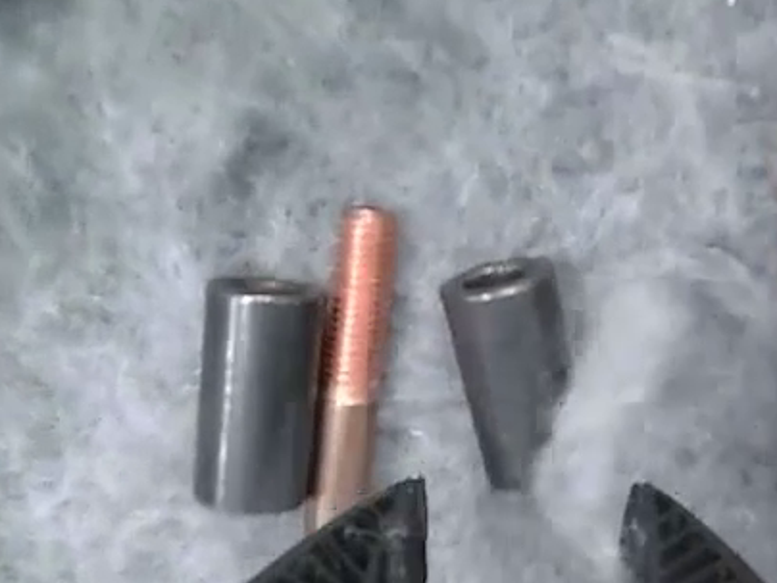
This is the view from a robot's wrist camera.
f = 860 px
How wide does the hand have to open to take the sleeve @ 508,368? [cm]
1.8 cm
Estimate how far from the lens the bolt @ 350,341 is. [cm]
14.3 cm
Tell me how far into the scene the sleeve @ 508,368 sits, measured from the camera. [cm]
14.3 cm
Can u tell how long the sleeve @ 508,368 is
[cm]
3.4 cm
